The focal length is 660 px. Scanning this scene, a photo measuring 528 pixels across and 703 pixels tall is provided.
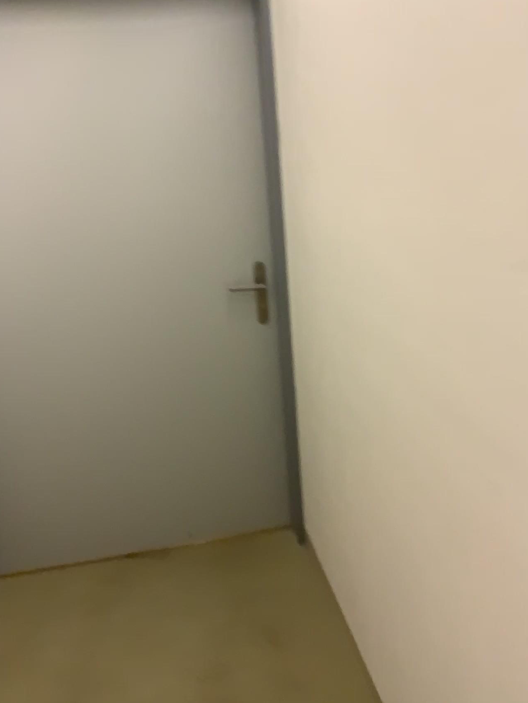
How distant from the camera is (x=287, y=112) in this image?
198 centimetres

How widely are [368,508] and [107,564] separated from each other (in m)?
1.29

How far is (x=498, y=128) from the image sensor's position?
0.85 m

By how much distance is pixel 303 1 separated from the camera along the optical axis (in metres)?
1.71

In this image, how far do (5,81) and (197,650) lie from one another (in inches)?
73.5

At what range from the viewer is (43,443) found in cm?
242

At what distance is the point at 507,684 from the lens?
3.39ft

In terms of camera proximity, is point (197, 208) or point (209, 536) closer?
point (197, 208)

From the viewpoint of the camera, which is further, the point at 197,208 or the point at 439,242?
the point at 197,208

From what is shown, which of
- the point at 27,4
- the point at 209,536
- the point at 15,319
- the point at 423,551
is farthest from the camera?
the point at 209,536

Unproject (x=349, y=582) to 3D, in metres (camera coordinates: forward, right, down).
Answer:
(1.96, 0.25, 0.67)

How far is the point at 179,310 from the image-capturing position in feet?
7.77

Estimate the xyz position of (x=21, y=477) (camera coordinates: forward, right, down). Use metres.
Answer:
(2.44, -0.88, 0.46)

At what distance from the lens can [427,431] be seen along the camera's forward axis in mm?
1226

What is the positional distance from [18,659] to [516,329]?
193 cm

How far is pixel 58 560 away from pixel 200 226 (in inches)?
54.0

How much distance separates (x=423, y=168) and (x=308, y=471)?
1.47m

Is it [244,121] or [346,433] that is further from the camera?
[244,121]

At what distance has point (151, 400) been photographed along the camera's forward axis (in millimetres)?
2446

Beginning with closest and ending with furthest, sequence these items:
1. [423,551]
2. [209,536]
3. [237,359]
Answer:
[423,551] < [237,359] < [209,536]

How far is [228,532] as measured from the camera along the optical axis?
8.68 ft

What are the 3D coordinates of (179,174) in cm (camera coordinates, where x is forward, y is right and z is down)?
(223, -29, -60)

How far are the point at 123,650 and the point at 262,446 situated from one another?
0.85 m
